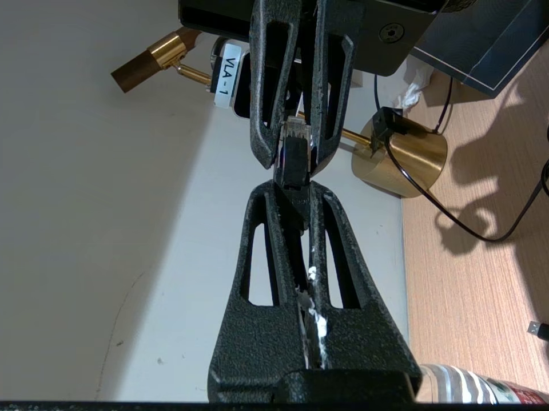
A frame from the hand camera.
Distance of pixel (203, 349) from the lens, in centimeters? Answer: 45.5 cm
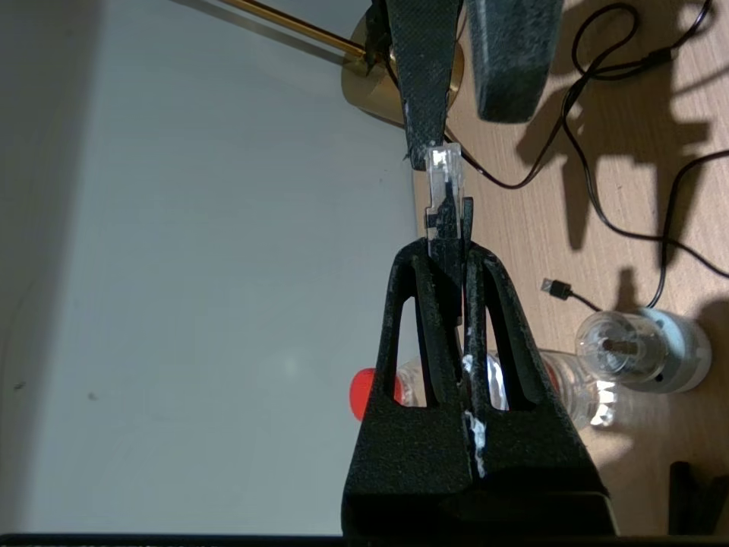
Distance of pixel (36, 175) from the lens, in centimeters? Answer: 45.7 cm
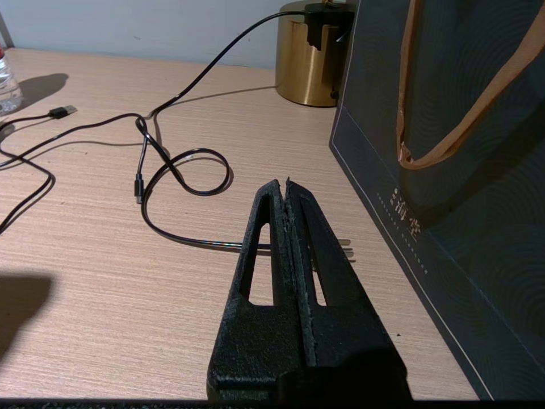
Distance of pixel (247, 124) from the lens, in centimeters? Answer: 45.0 cm
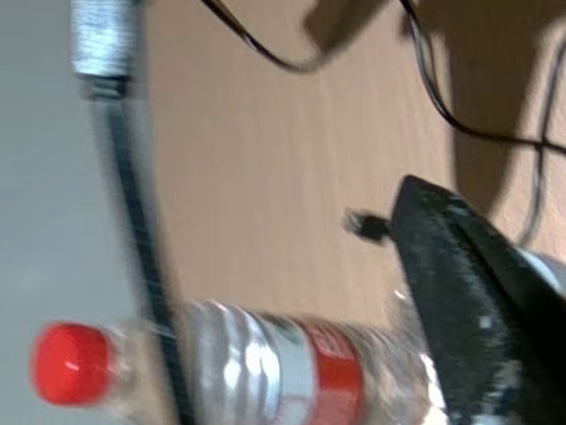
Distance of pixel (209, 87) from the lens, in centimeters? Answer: 64.1 cm
